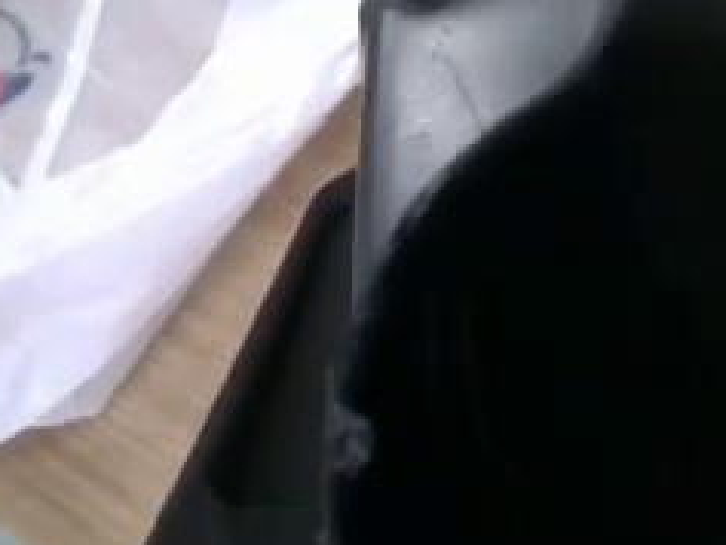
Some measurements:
### Please give distance of the spot at pixel column 317, row 71 from the spot at pixel column 16, row 29. Use m. Round it.
0.14 metres

### Please give distance of the spot at pixel column 65, row 313 from the spot at pixel column 209, row 304. Use m. Round it.
0.05 metres

### Please give distance of the spot at pixel column 87, row 356 from the spot at pixel column 124, row 212. Use m. Round it.
0.05 metres

### From where this photo was taken, how far away is the spot at pixel column 124, row 338? Use m. Round it.
0.30 metres

### is the spot at pixel column 65, row 313 nearer to camera compared to the spot at pixel column 16, row 29
yes

### Range to the spot at pixel column 87, row 356? Use m. Round it.
0.30 metres

### At what distance from the camera does the spot at pixel column 209, row 304 appear? Use m. Round it.
0.32 metres

